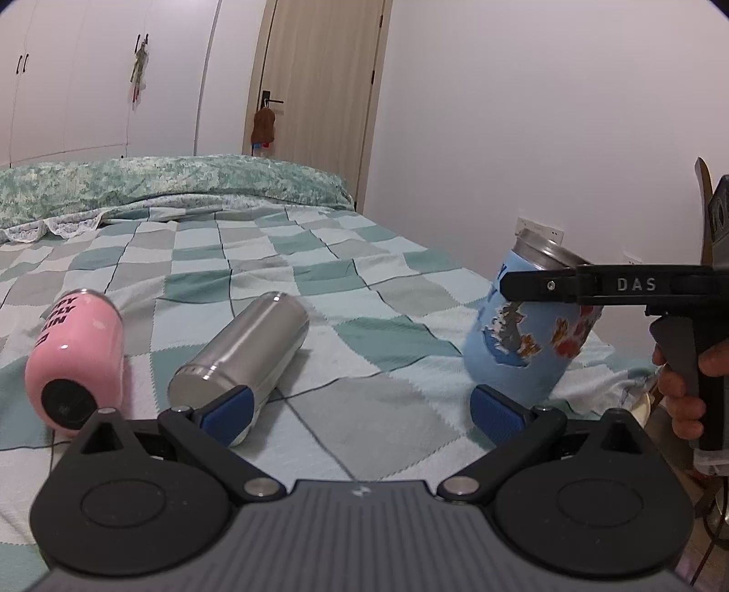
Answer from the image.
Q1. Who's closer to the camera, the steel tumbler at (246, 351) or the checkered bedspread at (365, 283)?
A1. The steel tumbler.

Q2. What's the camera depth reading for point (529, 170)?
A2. Approx. 135.3 cm.

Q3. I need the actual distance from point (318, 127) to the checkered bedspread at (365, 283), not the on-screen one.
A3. Approx. 194.3 cm.

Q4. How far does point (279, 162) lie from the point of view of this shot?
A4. Approx. 110.5 cm.

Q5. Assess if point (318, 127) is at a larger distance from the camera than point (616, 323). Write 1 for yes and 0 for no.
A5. 1

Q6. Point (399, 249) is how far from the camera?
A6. Approx. 67.0 cm.

